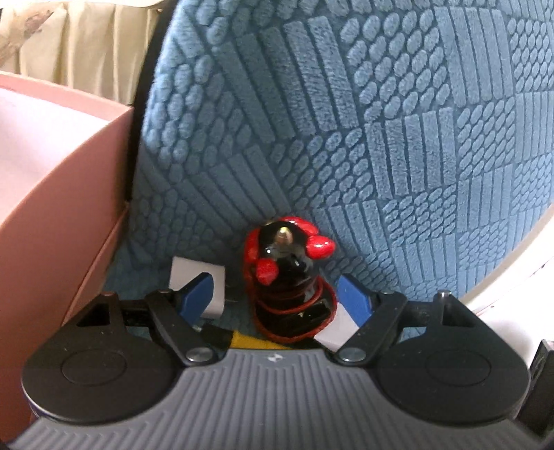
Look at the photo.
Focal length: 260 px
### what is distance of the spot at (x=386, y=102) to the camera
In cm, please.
It's roughly 12.1 cm from the lens.

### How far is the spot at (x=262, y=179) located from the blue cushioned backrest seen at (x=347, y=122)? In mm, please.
Around 58 mm.

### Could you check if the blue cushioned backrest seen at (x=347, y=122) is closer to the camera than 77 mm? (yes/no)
no

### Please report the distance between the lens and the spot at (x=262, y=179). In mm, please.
Looks like 150 mm.

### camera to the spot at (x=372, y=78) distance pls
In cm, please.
Roughly 11.3 cm from the viewpoint.

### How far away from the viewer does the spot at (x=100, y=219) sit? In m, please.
It's roughly 0.137 m from the lens.

